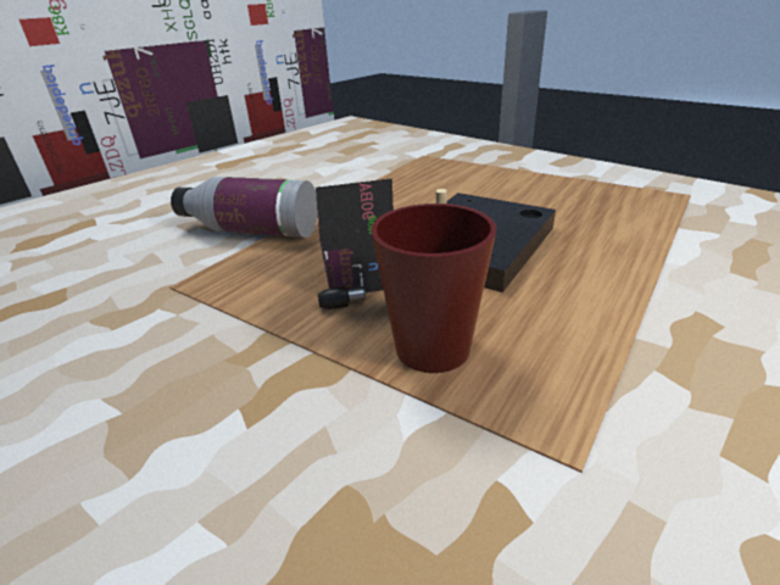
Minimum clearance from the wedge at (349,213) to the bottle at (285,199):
1.2 centimetres
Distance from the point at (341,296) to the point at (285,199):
13.4 centimetres
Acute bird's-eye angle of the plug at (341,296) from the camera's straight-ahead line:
80 degrees
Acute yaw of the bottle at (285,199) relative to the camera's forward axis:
74 degrees
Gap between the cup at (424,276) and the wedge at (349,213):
4.5 centimetres
